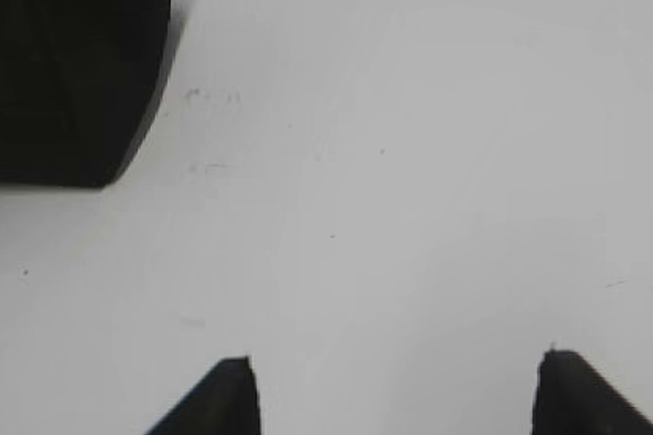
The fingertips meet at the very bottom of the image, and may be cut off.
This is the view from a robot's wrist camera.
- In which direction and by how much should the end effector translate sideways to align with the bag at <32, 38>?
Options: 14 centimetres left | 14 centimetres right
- 14 centimetres left
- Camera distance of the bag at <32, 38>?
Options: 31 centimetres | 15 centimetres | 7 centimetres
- 31 centimetres
